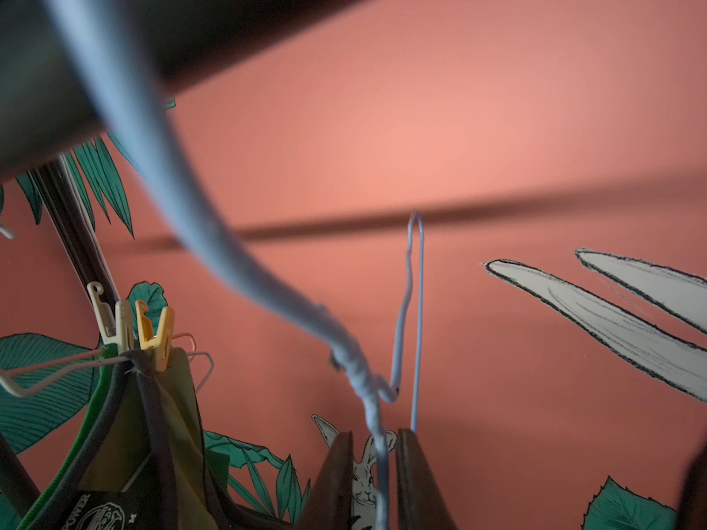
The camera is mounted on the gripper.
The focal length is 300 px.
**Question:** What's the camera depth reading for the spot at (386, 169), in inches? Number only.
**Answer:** 14.8

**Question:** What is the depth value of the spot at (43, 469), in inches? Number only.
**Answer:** 22.8

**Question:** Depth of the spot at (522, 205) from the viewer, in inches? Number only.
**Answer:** 12.8

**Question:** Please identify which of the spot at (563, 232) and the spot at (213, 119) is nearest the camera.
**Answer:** spot at (563, 232)

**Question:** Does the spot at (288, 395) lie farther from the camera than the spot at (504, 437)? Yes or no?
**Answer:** yes

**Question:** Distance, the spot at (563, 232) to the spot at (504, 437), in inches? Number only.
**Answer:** 11.0

